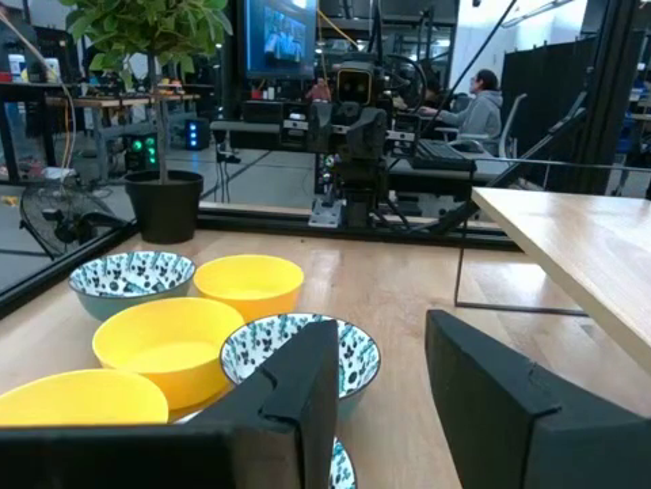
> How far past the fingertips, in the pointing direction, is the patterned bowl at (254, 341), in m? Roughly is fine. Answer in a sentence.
The along-axis distance from the fingertips to the patterned bowl at (254, 341) works out to 0.21 m.
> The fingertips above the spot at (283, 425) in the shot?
Yes.
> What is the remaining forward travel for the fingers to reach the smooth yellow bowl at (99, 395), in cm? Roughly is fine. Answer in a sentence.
Measured along the approach axis, the fingertips are short of the smooth yellow bowl at (99, 395) by 13 cm.
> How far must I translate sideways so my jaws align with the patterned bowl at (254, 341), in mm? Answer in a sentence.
Lining my fingers up with the patterned bowl at (254, 341) takes a sideways move of 77 mm to the left.
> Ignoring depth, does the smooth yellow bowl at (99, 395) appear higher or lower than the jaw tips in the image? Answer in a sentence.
In the image, the smooth yellow bowl at (99, 395) appears lower than the jaw tips.
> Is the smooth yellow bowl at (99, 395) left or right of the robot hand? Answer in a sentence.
Relative to the gripper, the smooth yellow bowl at (99, 395) is on the left.
